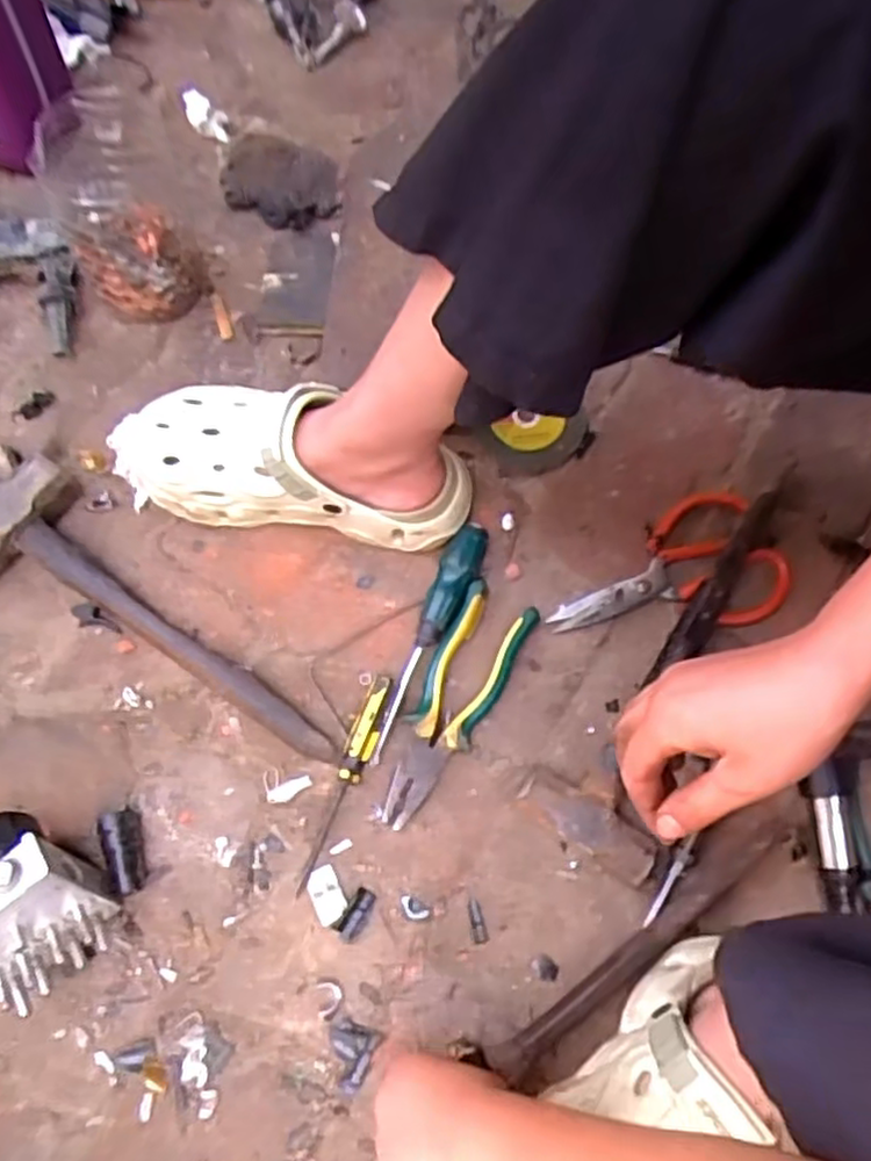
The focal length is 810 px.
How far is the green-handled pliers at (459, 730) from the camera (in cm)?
59.9
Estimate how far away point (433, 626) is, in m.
0.601
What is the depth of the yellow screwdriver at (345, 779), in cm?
58.4
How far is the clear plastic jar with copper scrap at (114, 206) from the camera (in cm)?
62.5
